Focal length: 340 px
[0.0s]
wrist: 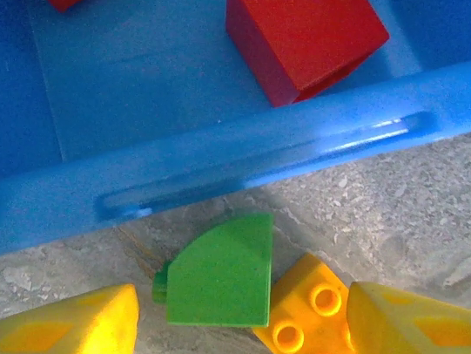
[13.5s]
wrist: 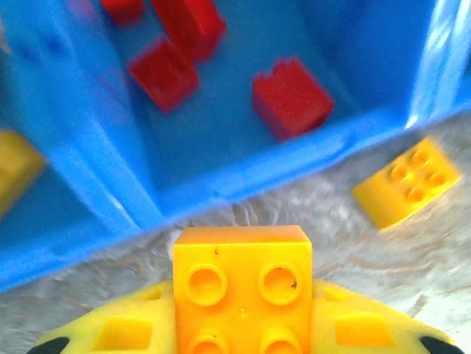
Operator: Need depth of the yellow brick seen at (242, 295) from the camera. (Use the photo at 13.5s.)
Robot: 3.0 inches, roughly.
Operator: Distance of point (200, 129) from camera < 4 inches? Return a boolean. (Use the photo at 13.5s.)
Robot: false
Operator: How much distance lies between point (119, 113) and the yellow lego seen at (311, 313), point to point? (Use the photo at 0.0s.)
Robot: Around 3.7 inches.
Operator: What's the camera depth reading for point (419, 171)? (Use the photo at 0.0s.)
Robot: Depth: 5.2 inches.
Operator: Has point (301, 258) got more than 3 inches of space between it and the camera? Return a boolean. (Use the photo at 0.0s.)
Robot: true
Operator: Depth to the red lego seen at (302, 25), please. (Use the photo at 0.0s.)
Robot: Close to 3.7 inches.
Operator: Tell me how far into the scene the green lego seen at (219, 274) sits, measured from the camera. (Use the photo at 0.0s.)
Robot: Looks like 3.7 inches.
